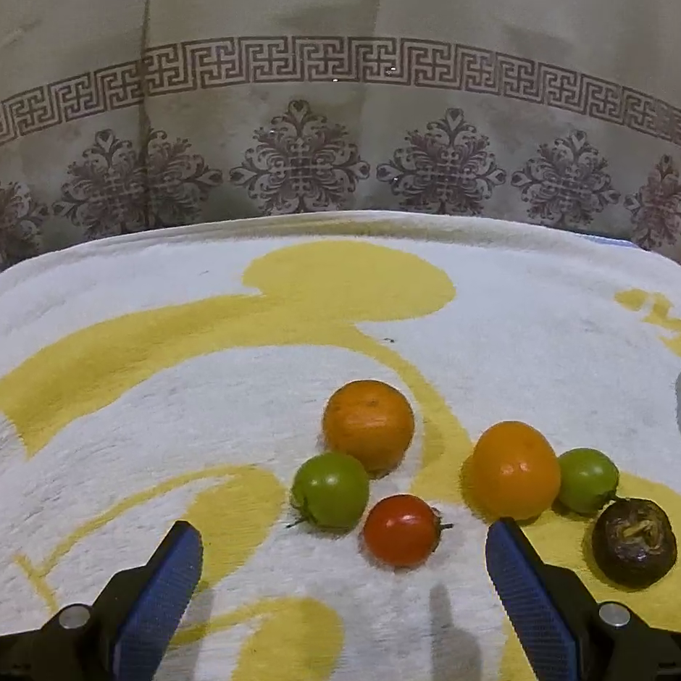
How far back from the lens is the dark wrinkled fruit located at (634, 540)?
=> 14.0 centimeters
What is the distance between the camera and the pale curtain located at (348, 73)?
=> 33.9 centimeters
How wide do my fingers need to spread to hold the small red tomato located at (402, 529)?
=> 2.8 centimeters
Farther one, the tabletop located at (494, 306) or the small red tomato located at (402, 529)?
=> The tabletop
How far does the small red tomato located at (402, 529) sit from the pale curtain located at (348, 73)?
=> 40.6 centimeters
